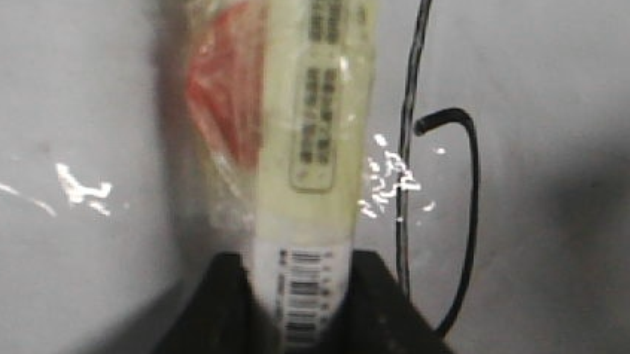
(1) What lateral correction lines the TCP up with the marker near [319, 113] in cm? Leave out the unit. Count right as positive.
Solution: +0.3
(2) How far off is the marker near [319, 113] from whoever took this picture in cm? Leave out the unit.
Solution: 10.0
